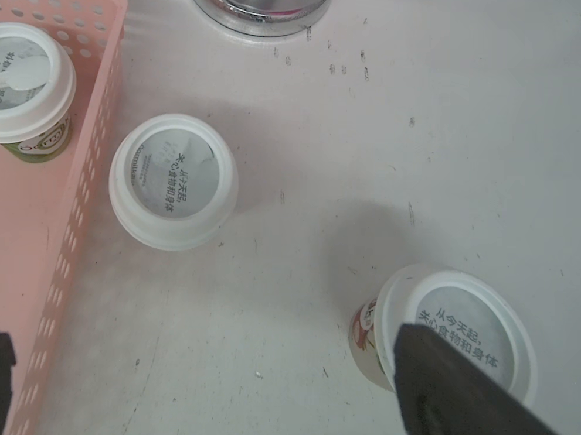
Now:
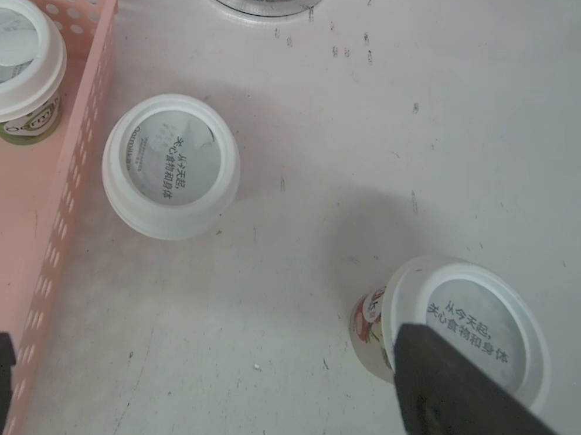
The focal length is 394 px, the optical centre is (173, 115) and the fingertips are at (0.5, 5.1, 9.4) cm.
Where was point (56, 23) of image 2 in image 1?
[66, 48]
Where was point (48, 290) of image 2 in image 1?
[59, 299]
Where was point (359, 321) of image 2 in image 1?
[356, 329]
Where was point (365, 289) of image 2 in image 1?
[363, 298]
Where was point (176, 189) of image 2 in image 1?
[178, 203]
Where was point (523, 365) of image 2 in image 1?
[512, 369]
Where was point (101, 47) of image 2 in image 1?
[107, 71]
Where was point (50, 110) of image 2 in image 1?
[61, 130]
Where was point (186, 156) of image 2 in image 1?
[187, 172]
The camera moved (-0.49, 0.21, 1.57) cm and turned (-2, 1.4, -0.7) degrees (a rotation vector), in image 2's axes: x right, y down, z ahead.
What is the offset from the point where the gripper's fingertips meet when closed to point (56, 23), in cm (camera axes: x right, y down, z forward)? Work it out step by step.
Same point in image 1: (66, 48)
Lens distortion: small
Without the rotation = (66, 48) rotated by (2, -1.4, 0.7) degrees = (56, 32)
Shift in y = 32 - 23 = 9 px, too small to triangulate
Depth by eye ≈ 27.0 cm
Right of the camera ≈ -8.0 cm
Down from the camera ≈ -5.9 cm
From the fingertips = (right, down, depth) - fingertips = (-8.0, -5.9, 27.0) - (0.5, 5.1, 9.4) = (-8.5, -11.0, 17.6) cm
Between the fingers? no
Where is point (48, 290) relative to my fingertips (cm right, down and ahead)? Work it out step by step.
Same point in image 1: (59, 299)
Lens distortion: small
Without the rotation = (59, 299) rotated by (2, -1.4, 0.7) degrees = (48, 282)
Shift in y = 282 - 290 = -8 px, too small to triangulate
Depth by eye ≈ 21.6 cm
Right of the camera ≈ -6.9 cm
Down from the camera ≈ 9.0 cm
From the fingertips = (right, down, depth) - fingertips = (-6.9, 9.0, 21.6) - (0.5, 5.1, 9.4) = (-7.4, 3.9, 12.2) cm
Between the fingers? no
